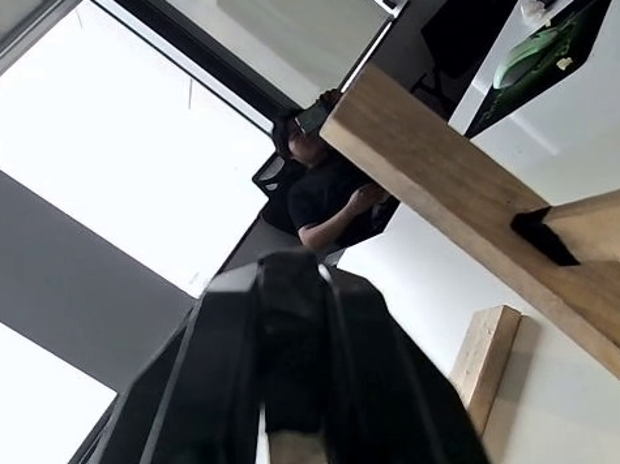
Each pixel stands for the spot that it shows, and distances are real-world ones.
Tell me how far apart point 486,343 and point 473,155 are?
0.677ft

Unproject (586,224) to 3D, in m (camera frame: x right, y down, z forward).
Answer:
(0.099, -0.002, 0.151)

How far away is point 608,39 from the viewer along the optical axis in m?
0.56

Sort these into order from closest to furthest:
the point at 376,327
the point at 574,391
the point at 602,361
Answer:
the point at 376,327 < the point at 602,361 < the point at 574,391

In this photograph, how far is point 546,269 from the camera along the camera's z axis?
0.17 meters

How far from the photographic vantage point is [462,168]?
0.18m

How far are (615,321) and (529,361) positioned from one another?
0.16 metres

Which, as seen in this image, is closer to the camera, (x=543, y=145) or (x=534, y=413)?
(x=534, y=413)

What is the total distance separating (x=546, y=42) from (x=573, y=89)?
8.29 inches

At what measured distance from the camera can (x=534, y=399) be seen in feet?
0.92

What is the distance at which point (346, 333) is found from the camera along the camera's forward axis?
0.07m

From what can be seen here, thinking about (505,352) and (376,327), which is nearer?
(376,327)

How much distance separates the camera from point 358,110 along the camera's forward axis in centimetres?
18.0

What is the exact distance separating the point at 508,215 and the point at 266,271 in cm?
12.8

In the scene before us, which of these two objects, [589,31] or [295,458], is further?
[589,31]

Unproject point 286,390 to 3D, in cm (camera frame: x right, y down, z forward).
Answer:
(-0.5, 3.2, 7.6)

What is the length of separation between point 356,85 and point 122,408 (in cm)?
16.2

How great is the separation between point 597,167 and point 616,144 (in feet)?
0.09

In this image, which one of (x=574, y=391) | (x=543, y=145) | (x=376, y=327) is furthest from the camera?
(x=543, y=145)

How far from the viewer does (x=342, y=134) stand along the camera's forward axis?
18.1 cm

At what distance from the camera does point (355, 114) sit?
0.589 ft

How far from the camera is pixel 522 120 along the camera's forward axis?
620 mm

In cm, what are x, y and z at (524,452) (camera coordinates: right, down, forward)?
(13.9, 14.5, 25.9)
